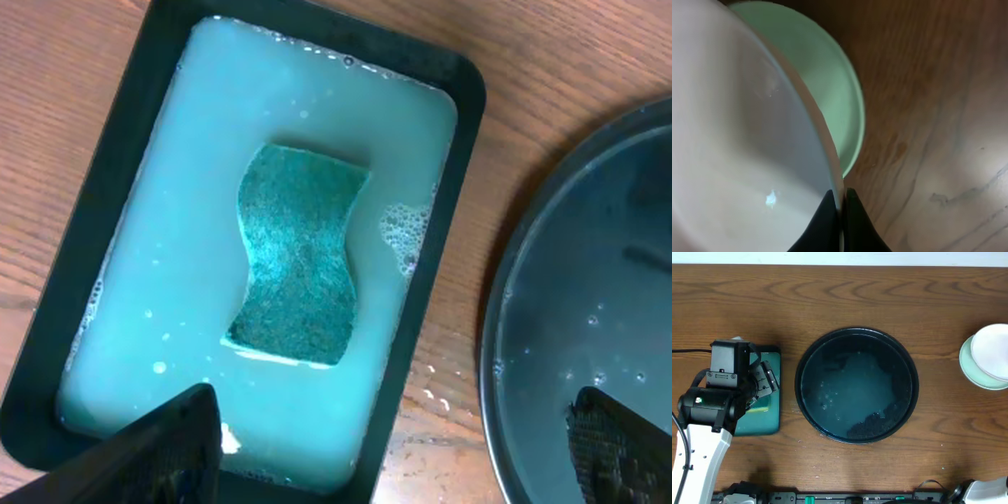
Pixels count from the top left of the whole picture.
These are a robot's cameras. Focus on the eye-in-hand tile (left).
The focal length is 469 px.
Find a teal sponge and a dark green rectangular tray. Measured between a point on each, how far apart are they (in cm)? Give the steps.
Teal sponge: pixel (299, 253), depth ≈ 25.4 cm
Dark green rectangular tray: pixel (107, 175), depth ≈ 24.5 cm
Difference across the image ≈ 10.9 cm
Depth difference = 25.4 - 24.5 = 0.9 cm
Straight-line distance = sqrt(difference across the image^2 + depth difference^2) = sqrt(10.9^2 + 0.9^2) = 10.9 cm
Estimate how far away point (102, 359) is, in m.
0.26
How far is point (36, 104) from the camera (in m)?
0.27
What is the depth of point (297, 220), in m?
0.25
